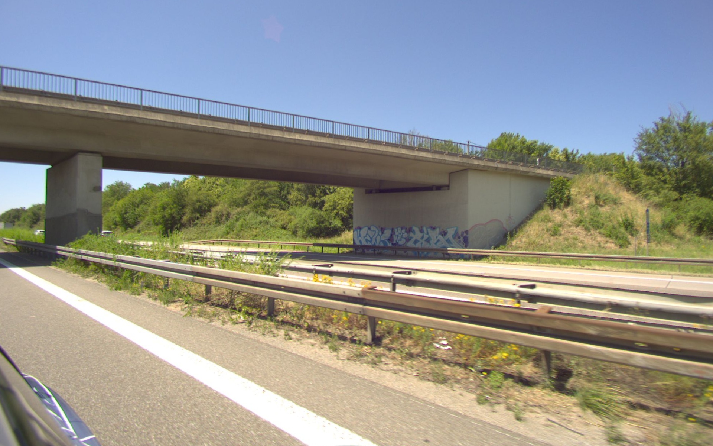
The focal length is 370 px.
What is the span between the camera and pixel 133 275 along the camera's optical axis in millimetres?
10833

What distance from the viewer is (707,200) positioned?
26581 millimetres

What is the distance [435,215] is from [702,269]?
15.3 metres

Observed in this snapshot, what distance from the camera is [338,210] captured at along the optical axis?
165 ft

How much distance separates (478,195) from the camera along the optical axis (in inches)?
1082

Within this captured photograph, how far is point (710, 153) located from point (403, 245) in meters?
25.9

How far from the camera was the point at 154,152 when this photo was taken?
1876 centimetres

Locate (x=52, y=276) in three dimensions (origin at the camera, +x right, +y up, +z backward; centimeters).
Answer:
(-950, -169, -1178)

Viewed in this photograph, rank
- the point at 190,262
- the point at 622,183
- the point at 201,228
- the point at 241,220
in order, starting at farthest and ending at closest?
the point at 201,228 > the point at 241,220 > the point at 622,183 > the point at 190,262

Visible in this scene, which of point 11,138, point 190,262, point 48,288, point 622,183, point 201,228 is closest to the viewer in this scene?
point 48,288

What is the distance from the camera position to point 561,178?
30.7m

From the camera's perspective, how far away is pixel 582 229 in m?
25.7

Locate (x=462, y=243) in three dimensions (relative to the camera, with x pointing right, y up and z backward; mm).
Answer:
(8154, -1558, -27166)

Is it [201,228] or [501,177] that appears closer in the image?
[501,177]

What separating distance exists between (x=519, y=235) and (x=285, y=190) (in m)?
42.8

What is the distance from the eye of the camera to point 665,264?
17047 millimetres

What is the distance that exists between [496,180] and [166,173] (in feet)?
78.1

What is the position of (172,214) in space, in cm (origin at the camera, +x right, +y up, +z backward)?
(-2965, 120, -6150)

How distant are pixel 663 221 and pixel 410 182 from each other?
1732 cm

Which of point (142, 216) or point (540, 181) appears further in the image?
point (142, 216)

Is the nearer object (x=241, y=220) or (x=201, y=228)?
(x=241, y=220)

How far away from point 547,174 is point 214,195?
60.2 metres

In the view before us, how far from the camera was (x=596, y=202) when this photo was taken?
27312mm
